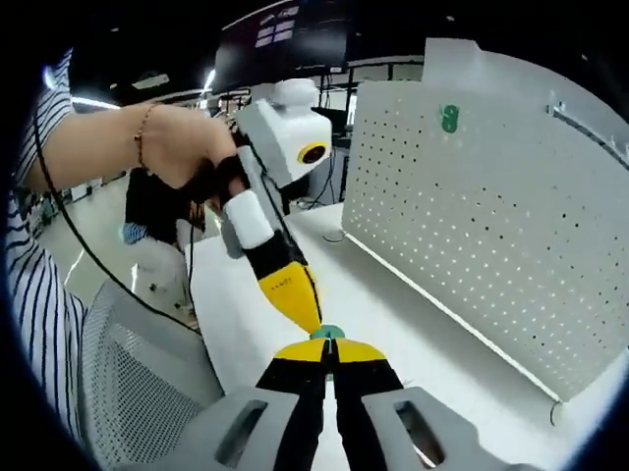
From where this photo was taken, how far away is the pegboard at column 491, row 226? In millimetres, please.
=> 227
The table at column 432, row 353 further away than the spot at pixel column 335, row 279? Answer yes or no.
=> no
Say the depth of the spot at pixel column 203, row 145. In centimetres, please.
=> 12.9
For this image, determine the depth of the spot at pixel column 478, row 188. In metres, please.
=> 0.232
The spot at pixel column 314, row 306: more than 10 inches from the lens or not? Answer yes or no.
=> no
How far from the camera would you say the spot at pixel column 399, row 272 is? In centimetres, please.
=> 41.1
